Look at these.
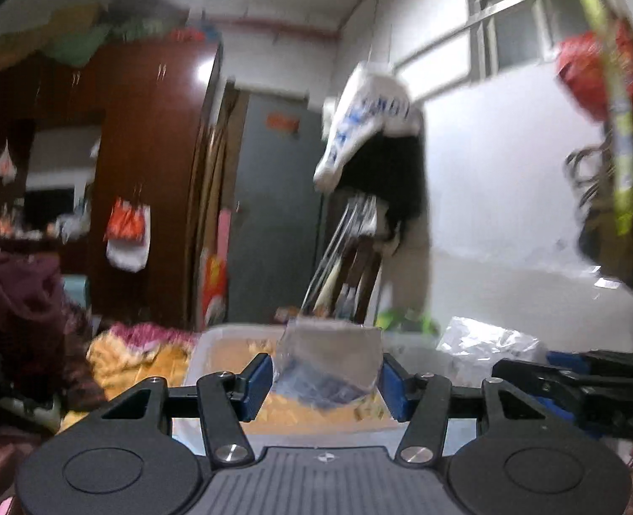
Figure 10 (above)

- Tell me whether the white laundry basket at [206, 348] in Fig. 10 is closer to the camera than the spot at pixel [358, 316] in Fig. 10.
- Yes.
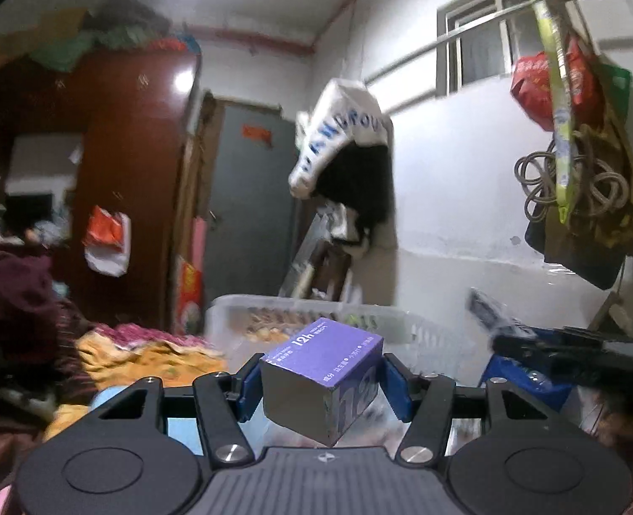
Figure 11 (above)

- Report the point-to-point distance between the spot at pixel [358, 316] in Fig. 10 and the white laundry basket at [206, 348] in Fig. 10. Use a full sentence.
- In the real scene, the spot at pixel [358, 316] in Fig. 10 and the white laundry basket at [206, 348] in Fig. 10 are separated by 1.39 m, point to point.
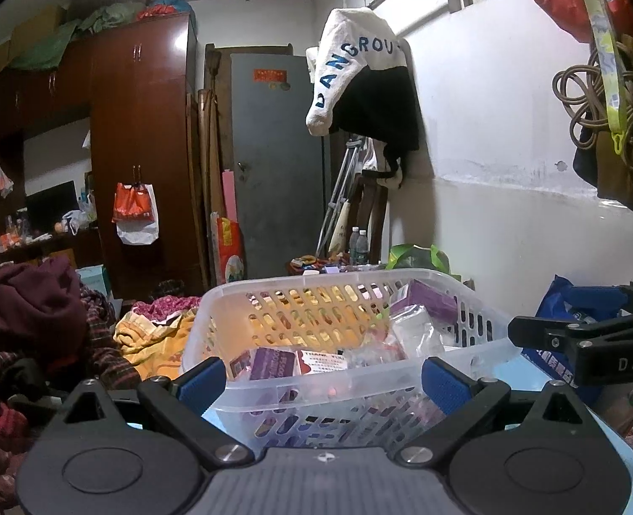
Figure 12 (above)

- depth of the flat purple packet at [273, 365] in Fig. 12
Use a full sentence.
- The camera is separated from the flat purple packet at [273, 365] in Fig. 12 by 0.22 m.
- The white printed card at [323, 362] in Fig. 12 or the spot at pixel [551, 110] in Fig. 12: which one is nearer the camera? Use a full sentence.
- Checking the white printed card at [323, 362] in Fig. 12 against the spot at pixel [551, 110] in Fig. 12, the one with less depth is the white printed card at [323, 362] in Fig. 12.
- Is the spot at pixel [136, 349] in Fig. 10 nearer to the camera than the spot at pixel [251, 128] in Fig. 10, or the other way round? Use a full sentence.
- Between the spot at pixel [251, 128] in Fig. 10 and the spot at pixel [136, 349] in Fig. 10, the one more in the foreground is the spot at pixel [136, 349] in Fig. 10.
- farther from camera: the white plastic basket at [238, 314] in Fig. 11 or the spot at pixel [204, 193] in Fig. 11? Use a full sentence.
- Depth comparison of the white plastic basket at [238, 314] in Fig. 11 and the spot at pixel [204, 193] in Fig. 11: the farther is the spot at pixel [204, 193] in Fig. 11.
